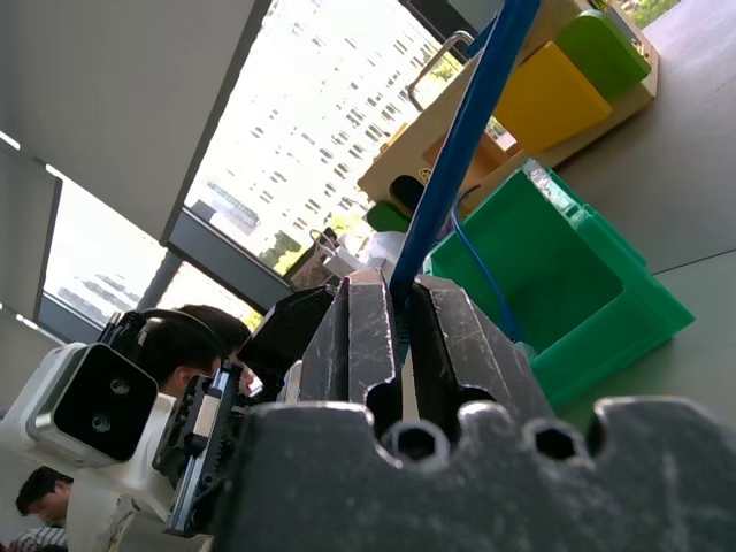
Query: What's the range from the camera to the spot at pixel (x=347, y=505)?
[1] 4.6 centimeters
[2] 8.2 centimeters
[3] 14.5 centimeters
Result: 1
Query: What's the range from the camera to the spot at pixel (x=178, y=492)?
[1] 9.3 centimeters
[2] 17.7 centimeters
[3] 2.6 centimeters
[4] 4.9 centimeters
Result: 2
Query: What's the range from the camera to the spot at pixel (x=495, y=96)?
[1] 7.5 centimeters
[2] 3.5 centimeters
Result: 1
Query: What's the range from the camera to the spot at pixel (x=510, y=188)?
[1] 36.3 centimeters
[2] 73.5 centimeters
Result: 1
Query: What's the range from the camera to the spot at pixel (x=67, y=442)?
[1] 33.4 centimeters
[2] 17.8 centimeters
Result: 2
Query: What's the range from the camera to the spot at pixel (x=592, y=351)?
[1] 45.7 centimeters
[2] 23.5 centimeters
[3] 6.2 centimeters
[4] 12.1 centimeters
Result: 2
